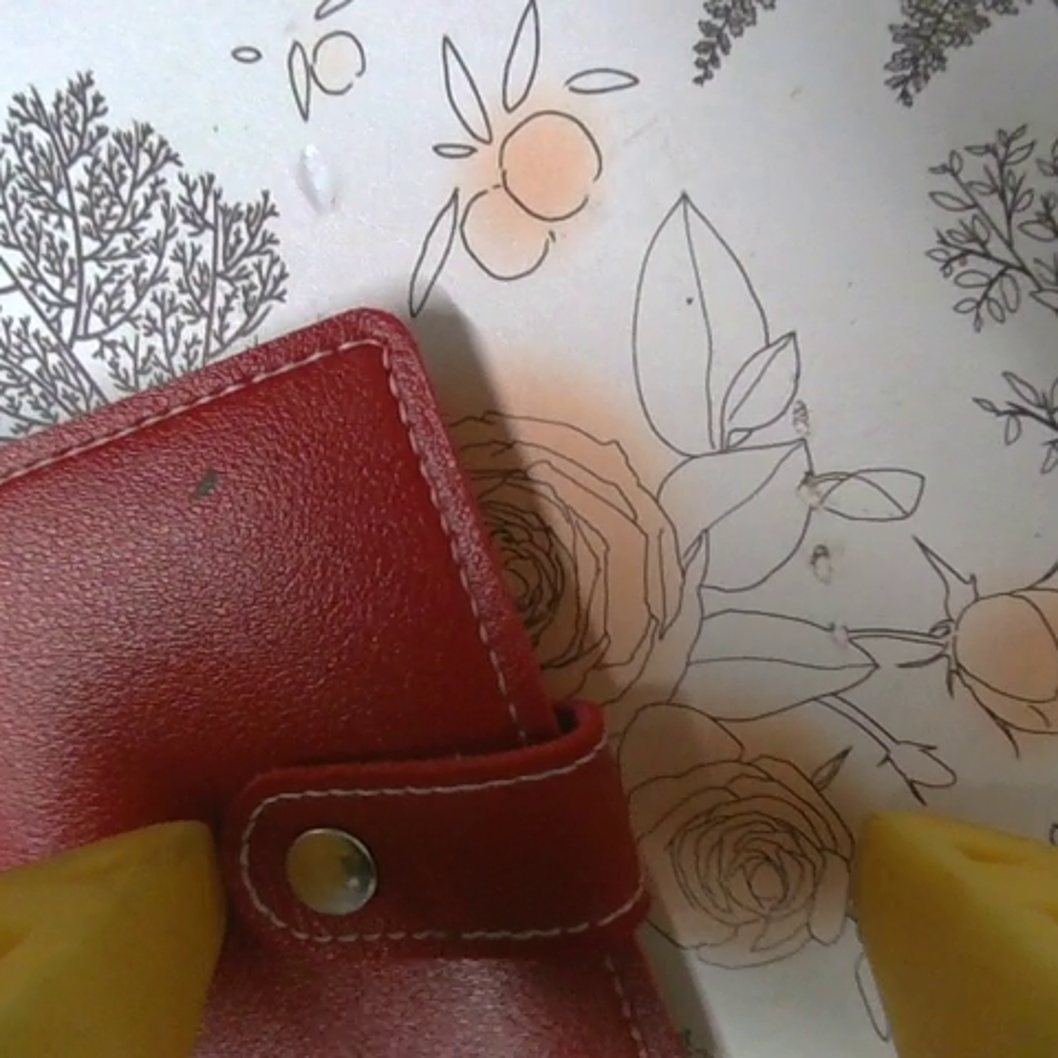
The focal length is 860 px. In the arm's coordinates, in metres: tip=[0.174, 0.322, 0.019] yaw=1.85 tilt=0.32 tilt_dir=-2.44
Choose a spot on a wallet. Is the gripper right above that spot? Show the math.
Wallet: pixel (150, 620)
Where the gripper would land: (539, 856)
Error right in the picture ≈ -0.040 m
Error up in the picture ≈ 0.027 m
Picture right, in the arm's axes = (cos(yaw), sin(yaw)) = (cos(1.85), sin(1.85)) = (-0.276, 0.961)
Picture up, in the arm's axes = (-sin(yaw), cos(yaw)) = (-0.961, -0.276)
Move = error right · picture right + error up · picture up = -0.040 · (-0.276, 0.961) + 0.027 · (-0.961, -0.276) = (-0.015, -0.046) m
New position = tip + move = (0.174, 0.322) + (-0.015, -0.046) = (0.159, 0.276) m
Distance to move = √((-0.015)² + (-0.046)²) = 0.048 m
Lined up (within 0.02 m)? 0.048 ≥ 0.02, so no
